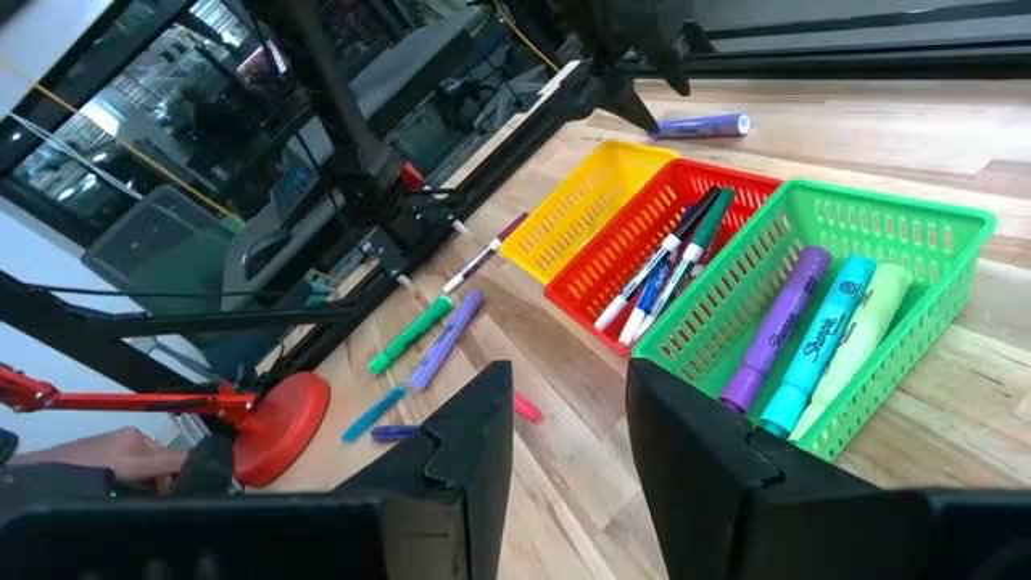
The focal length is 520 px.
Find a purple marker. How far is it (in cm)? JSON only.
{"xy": [445, 343], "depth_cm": 53.7}
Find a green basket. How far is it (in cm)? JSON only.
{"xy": [925, 236], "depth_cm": 26.5}
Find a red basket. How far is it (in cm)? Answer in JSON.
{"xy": [585, 287], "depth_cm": 41.6}
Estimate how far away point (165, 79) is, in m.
3.09
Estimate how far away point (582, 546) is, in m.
0.32
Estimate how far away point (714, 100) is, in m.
0.55
